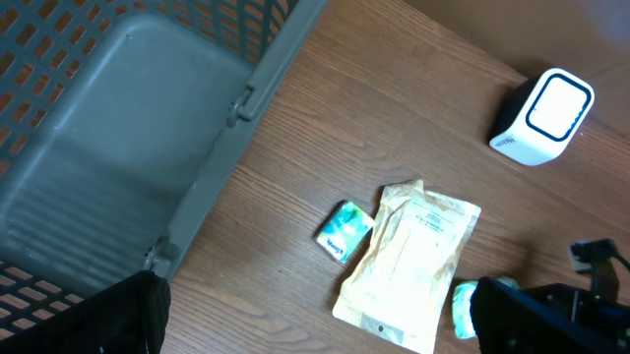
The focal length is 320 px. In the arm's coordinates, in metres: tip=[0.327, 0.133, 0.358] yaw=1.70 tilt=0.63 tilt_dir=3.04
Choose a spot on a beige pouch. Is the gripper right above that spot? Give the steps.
Beige pouch: pixel (395, 289)
Spot straight below the gripper: (271, 240)
Error right in the image ≈ 0.168 m
Error up in the image ≈ -0.064 m
Image right, in the arm's axes = (cos(yaw), sin(yaw)) = (cos(1.70), sin(1.70)) = (-0.129, 0.992)
Image up, in the arm's axes = (-sin(yaw), cos(yaw)) = (-0.992, -0.129)
Move = error right * image right + error up * image up = 0.168 * (-0.129, 0.992) + (-0.064) * (-0.992, -0.129) = (0.042, 0.175) m
Goal = tip + move = (0.327, 0.133) + (0.042, 0.175) = (0.369, 0.308) m
Length of the move = sqrt(0.042^2 + 0.175^2) = 0.180 m
Lined up (within 0.02 m)? 0.180 >= 0.02, so no
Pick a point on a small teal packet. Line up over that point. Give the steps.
Small teal packet: pixel (348, 225)
Spot straight below the gripper: (271, 240)
Error right in the image ≈ 0.104 m
Error up in the image ≈ 0.022 m
Image right, in the arm's axes = (cos(yaw), sin(yaw)) = (cos(1.70), sin(1.70)) = (-0.129, 0.992)
Image up, in the arm's axes = (-sin(yaw), cos(yaw)) = (-0.992, -0.129)
Move = error right * image right + error up * image up = 0.104 * (-0.129, 0.992) + 0.022 * (-0.992, -0.129) = (-0.035, 0.100) m
Goal = tip + move = (0.327, 0.133) + (-0.035, 0.100) = (0.292, 0.233) m
Length of the move = sqrt((-0.035)^2 + 0.100^2) = 0.106 m
Lined up before moving (within 0.02 m)? 0.106 >= 0.02, so no
